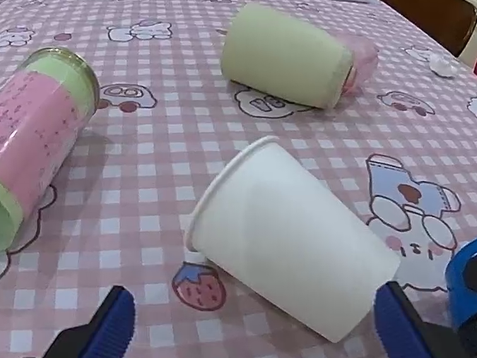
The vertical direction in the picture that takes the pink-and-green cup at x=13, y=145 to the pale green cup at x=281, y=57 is up.
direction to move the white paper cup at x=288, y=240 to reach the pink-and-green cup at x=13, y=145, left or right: left
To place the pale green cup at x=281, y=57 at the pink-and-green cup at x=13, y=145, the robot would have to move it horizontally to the left in the image.
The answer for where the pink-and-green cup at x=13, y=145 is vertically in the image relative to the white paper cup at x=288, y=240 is up.
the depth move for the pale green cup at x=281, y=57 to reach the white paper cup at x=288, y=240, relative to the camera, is closer
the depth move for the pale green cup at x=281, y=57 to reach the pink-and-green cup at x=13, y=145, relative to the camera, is closer
